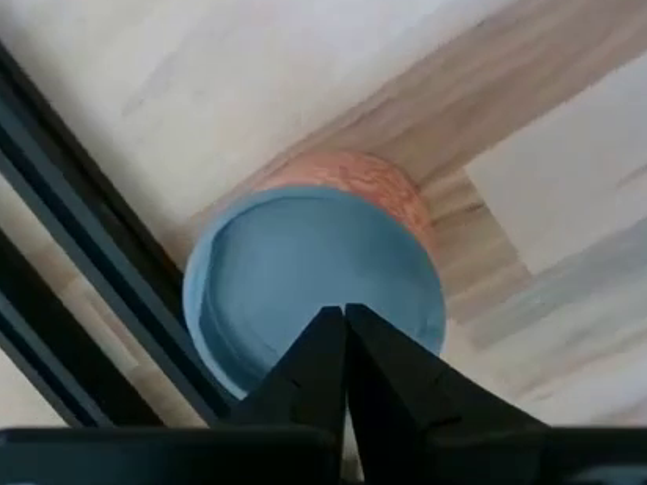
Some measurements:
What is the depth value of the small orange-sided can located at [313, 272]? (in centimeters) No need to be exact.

12

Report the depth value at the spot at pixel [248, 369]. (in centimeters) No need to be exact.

13

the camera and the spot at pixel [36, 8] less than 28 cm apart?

yes

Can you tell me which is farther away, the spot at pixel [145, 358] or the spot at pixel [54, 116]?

spot at pixel [145, 358]

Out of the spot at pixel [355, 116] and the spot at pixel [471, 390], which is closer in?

spot at pixel [471, 390]

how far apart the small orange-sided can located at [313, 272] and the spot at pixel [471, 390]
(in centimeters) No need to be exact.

6

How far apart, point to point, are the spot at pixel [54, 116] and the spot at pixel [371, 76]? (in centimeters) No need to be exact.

11

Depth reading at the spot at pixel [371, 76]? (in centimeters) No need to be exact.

16

